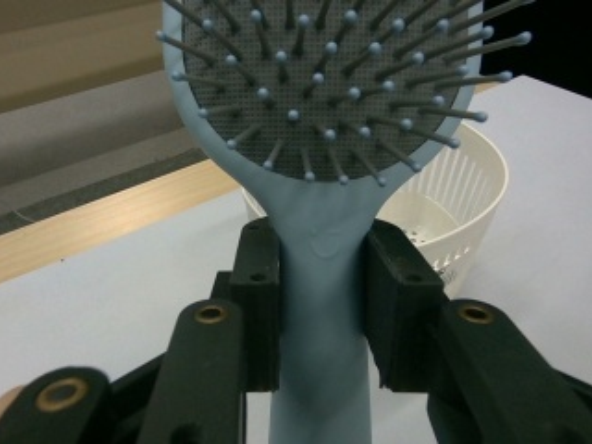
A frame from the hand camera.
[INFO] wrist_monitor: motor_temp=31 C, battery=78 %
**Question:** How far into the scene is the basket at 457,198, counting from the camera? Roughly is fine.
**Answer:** 296 millimetres.

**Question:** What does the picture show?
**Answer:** A black gripper is holding a blue-grey hairbrush above a white table, with a white slotted basket behind it.

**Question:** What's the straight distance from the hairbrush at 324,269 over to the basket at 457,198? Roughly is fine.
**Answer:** 234 millimetres.

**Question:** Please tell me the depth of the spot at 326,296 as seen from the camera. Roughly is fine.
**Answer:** 92 millimetres.

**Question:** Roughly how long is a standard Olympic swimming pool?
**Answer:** 50 metres

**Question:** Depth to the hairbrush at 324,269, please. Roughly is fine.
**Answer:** 92 millimetres.

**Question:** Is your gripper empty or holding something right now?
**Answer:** Holding something

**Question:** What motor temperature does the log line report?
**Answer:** The log line reports a motor temperature of 31 °C.

